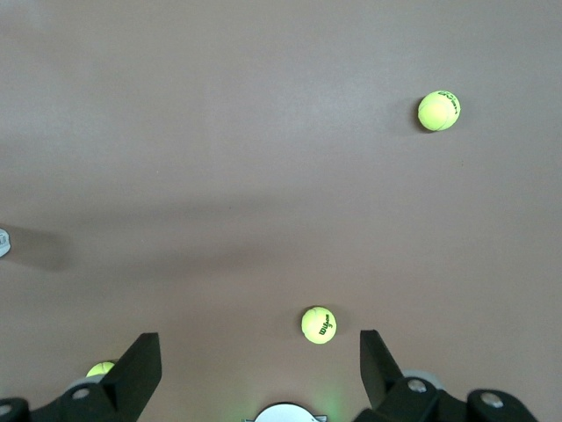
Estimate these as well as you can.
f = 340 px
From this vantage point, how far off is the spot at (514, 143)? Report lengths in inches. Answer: 24.6in.
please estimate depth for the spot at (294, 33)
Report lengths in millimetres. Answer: 593mm.
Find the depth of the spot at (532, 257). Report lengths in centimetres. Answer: 66.7cm.
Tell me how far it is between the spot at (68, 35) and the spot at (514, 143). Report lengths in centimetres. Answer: 83.4cm.
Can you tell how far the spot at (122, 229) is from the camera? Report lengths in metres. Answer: 0.672m.
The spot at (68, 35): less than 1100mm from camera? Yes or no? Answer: Yes.
